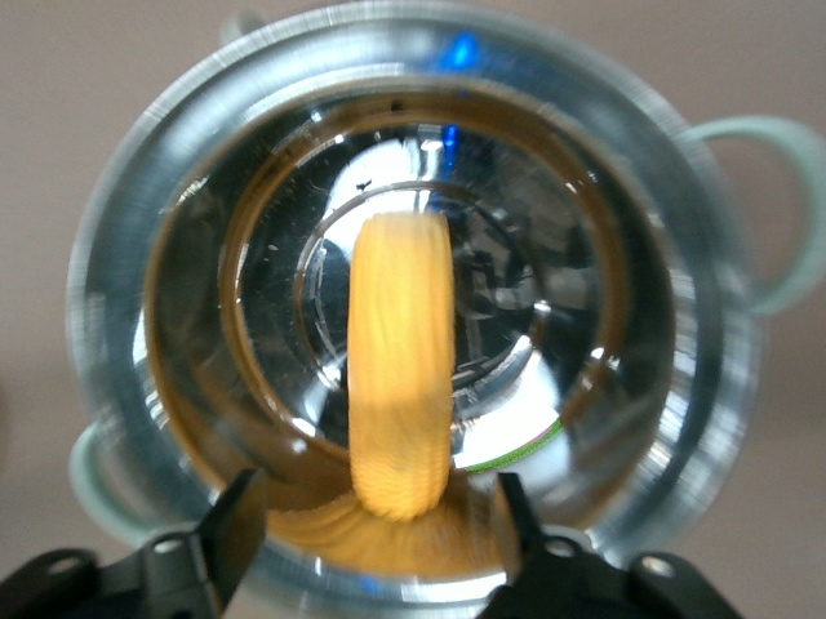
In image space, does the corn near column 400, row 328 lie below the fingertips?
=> No.
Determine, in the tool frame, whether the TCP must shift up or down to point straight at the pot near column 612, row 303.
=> Shift up.
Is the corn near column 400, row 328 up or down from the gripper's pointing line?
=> Move up.
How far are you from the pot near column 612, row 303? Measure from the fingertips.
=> Distance is 6.2 inches.
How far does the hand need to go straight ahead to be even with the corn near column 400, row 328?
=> About 1.8 inches along the axis.
